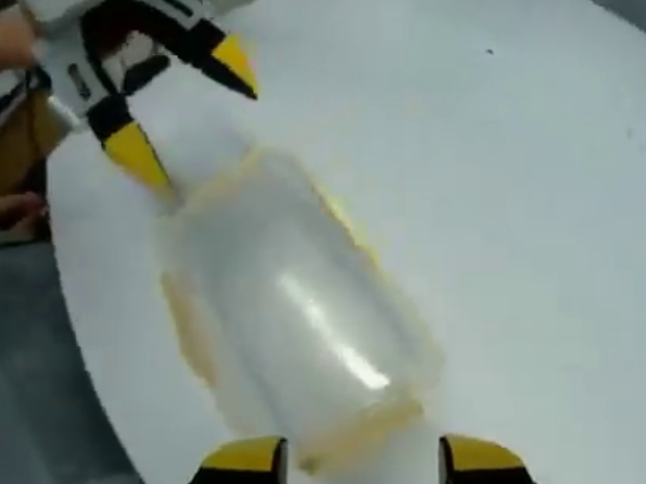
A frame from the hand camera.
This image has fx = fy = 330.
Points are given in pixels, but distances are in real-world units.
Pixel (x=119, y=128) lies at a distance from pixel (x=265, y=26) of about 44.6 centimeters.
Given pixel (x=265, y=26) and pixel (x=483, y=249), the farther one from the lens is pixel (x=265, y=26).
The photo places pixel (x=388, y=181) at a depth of 27.4 centimeters.
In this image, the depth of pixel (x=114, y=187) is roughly 35.3 centimeters.
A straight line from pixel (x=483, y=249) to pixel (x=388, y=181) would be 9.6 centimeters long.
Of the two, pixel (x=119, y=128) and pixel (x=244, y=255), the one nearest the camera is pixel (x=119, y=128).
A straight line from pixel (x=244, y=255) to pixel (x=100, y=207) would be 23.1 centimeters long.
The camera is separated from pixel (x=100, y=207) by 34.3 centimeters.
